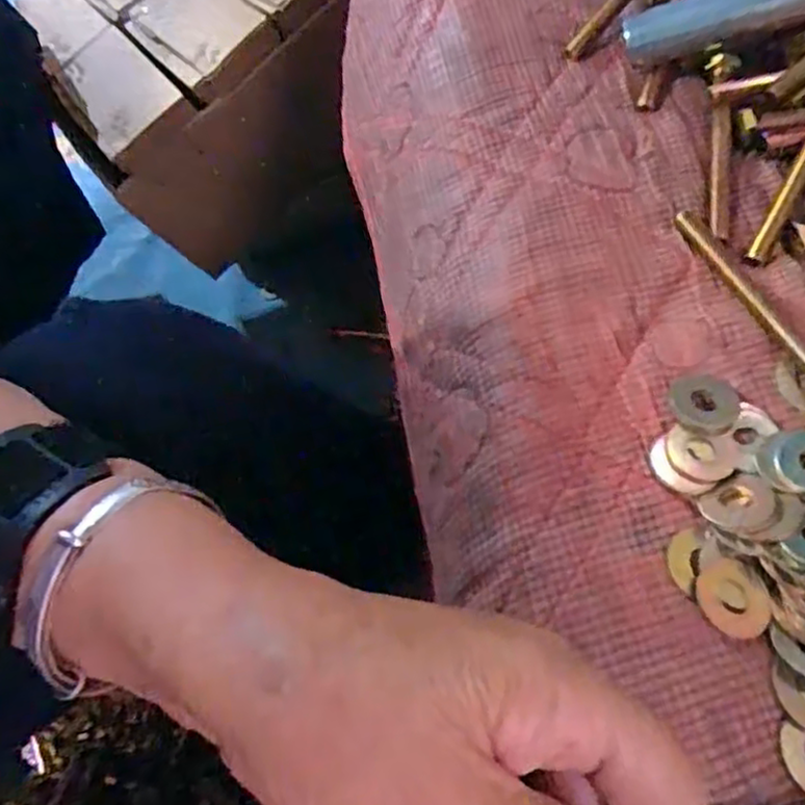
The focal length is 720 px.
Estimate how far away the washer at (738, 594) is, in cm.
23.5
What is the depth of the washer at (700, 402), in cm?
27.0
